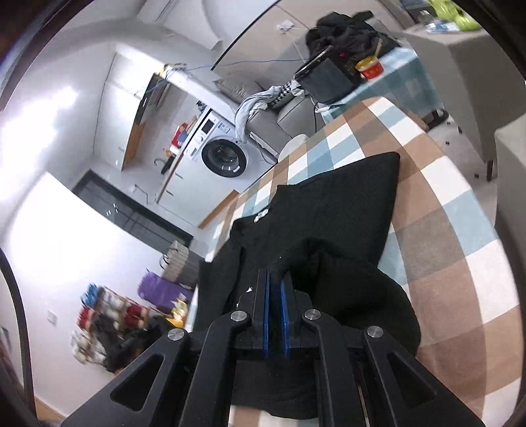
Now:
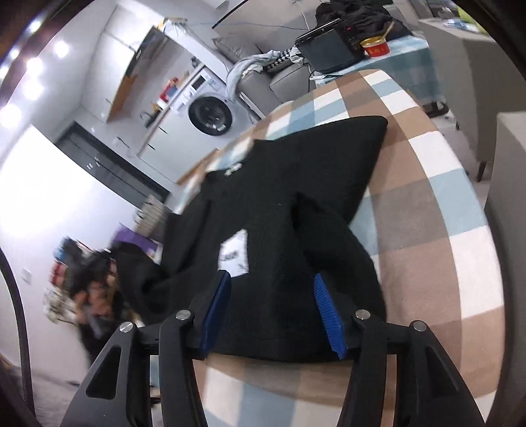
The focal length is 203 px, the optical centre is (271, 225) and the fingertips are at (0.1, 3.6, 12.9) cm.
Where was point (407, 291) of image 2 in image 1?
[435, 311]
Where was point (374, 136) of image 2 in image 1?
[390, 174]
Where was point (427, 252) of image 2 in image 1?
[448, 274]
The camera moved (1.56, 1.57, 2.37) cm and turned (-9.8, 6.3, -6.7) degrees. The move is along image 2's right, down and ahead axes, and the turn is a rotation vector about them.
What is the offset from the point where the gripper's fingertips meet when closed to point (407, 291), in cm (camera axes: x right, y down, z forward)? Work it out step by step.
Same point in image 1: (435, 311)
Lens distortion: too large to triangulate
Depth ≈ 11.6 cm
Right of the camera ≈ 9.8 cm
Down from the camera ≈ 4.8 cm
From the fingertips = (right, down, depth) - fingertips = (9.8, 4.8, 11.6) - (0.1, 3.6, 12.9) = (9.7, 1.2, -1.3) cm
Between the fingers? no
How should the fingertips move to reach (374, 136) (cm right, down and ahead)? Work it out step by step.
Same point in image 1: (390, 174)
Lens distortion: too large to triangulate
Depth ≈ 18.8 cm
Right of the camera ≈ 11.5 cm
Down from the camera ≈ -9.8 cm
From the fingertips = (right, down, depth) - fingertips = (11.5, -9.8, 18.8) - (0.1, 3.6, 12.9) = (11.4, -13.4, 5.9) cm
Between the fingers? no
